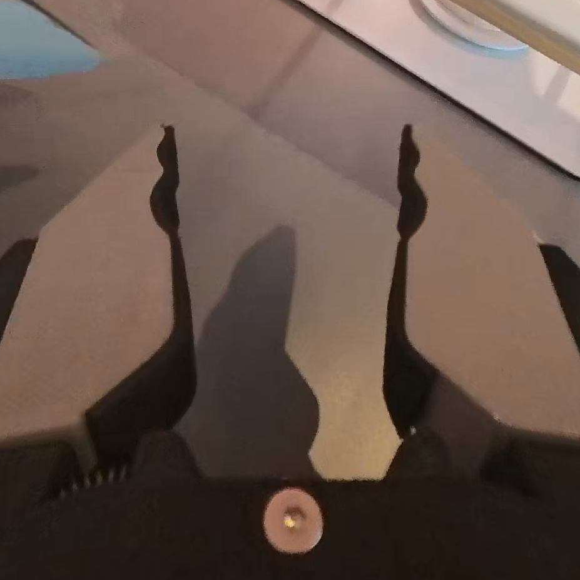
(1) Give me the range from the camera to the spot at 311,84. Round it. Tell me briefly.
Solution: 22 centimeters from the camera.
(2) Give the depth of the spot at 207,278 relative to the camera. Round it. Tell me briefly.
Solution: That's 18 centimeters.
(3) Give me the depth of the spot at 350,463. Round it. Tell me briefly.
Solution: It's 17 centimeters away.
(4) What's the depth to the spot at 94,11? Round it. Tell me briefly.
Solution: It's roughly 21 centimeters from the lens.
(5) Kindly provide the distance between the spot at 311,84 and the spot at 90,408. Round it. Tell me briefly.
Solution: Just about 19 centimeters.
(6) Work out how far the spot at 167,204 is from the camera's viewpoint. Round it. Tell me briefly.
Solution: About 10 centimeters.
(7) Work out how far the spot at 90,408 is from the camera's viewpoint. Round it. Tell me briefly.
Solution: 7 centimeters or so.
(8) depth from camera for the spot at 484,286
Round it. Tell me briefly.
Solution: The depth is 8 centimeters.
